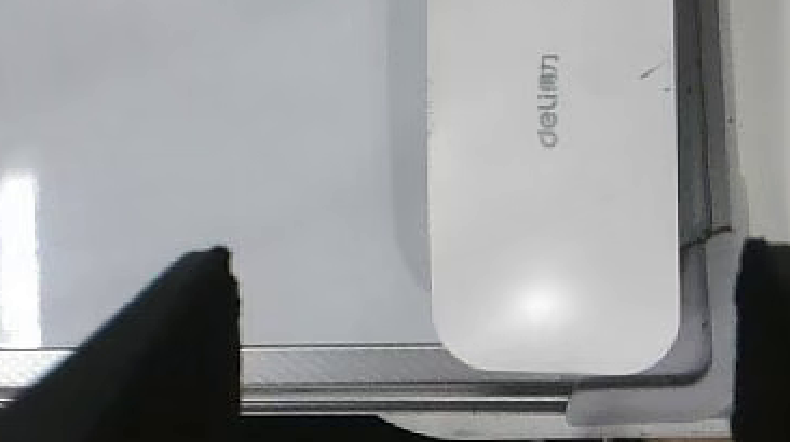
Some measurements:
(1) Would the hand remain short of the eraser following a 60 millimetres forward move along its axis?
Solution: yes
(2) Follow the gripper's pointing line: does it get within 25 millimetres of the eraser?
Solution: no
